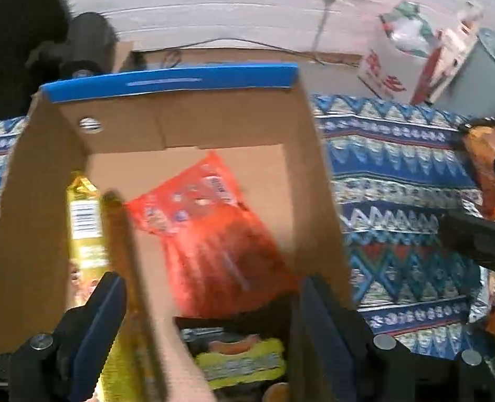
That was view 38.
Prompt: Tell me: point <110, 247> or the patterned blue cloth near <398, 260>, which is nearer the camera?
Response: Point <110, 247>

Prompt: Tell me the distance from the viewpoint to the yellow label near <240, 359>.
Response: Approx. 20.5 cm

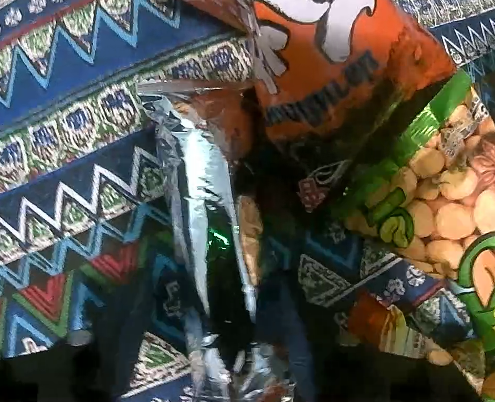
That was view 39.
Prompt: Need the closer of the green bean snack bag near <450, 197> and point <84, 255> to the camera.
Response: The green bean snack bag near <450, 197>

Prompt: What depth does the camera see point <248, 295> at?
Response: Approx. 10.0 cm

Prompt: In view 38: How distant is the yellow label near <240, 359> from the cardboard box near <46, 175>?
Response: Approx. 21.8 cm

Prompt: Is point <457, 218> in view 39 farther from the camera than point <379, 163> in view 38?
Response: No

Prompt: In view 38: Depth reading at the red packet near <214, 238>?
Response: Approx. 25.7 cm

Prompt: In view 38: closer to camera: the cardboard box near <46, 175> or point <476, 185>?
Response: The cardboard box near <46, 175>

